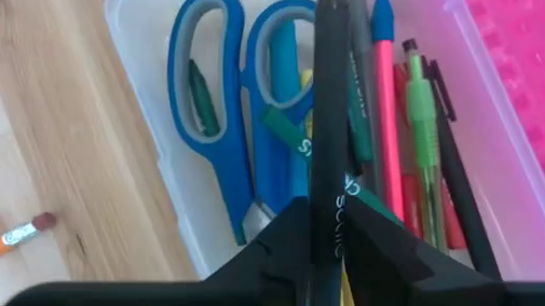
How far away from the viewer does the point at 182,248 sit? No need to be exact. 167 mm
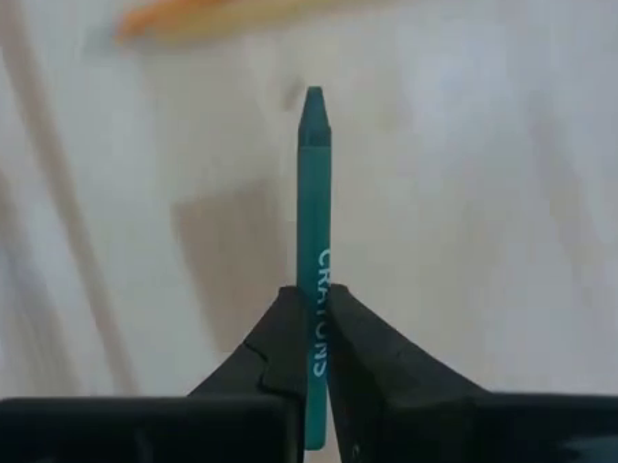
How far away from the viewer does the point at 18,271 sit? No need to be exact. 163 mm
